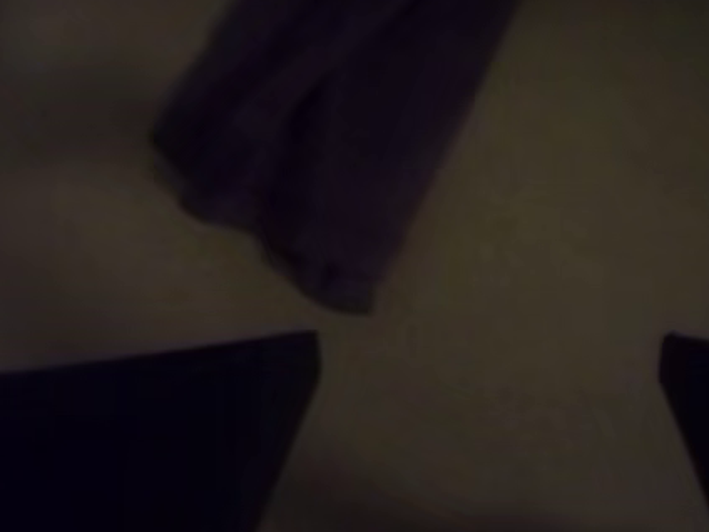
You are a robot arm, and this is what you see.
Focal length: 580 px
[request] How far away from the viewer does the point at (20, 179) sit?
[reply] 0.301 meters
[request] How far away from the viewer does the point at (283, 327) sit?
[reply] 0.259 meters
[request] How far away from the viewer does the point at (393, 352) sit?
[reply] 0.248 meters
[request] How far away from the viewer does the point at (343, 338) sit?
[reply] 0.253 meters
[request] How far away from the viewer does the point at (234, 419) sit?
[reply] 0.080 meters
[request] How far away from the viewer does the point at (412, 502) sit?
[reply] 0.241 meters
